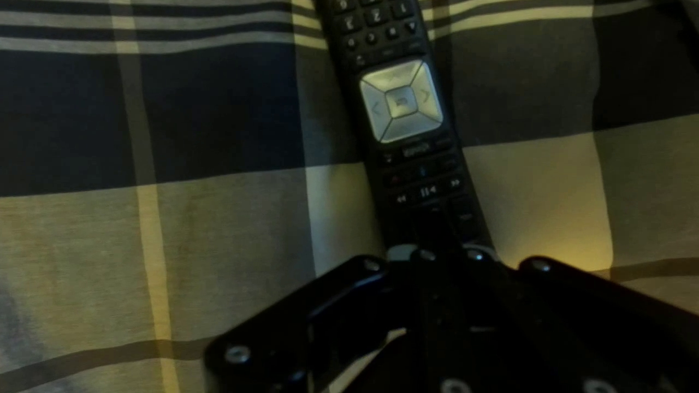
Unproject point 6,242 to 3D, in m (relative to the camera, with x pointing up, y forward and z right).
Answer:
(-0.020, 0.176, -0.152)

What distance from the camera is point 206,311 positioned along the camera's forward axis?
0.193 m

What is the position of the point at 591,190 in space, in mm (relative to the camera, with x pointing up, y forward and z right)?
(4, 210, 124)

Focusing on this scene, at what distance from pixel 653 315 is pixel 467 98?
5.39 inches

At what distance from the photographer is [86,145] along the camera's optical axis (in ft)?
0.602

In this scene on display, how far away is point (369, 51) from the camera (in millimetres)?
189

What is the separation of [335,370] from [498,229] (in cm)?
13.3

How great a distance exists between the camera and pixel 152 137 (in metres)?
0.189

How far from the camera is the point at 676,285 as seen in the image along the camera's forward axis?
0.690 ft

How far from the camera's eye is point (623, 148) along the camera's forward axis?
0.210m

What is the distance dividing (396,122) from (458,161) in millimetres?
35

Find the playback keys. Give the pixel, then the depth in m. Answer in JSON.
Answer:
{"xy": [428, 191], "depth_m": 0.191}

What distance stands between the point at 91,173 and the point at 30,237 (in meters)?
0.038

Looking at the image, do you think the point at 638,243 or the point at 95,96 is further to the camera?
the point at 638,243

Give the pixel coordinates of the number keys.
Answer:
[377,16]

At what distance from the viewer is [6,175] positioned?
176mm

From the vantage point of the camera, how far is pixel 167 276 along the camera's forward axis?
0.624 ft

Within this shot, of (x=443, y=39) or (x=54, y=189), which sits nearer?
(x=54, y=189)
